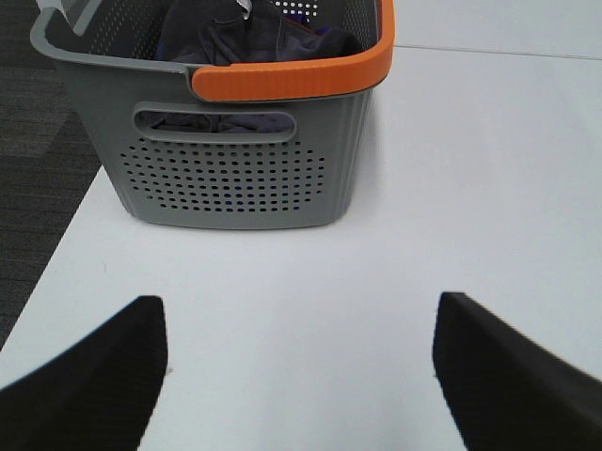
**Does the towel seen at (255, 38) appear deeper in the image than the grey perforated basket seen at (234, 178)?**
Yes

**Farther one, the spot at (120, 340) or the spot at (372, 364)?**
spot at (372, 364)

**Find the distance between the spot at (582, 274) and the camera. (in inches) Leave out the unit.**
17.1

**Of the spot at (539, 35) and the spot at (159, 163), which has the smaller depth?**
spot at (159, 163)

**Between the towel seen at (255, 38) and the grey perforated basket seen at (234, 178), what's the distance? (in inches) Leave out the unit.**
8.9

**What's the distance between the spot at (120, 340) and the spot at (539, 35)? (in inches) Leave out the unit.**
31.9

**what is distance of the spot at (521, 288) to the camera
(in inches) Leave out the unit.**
16.7

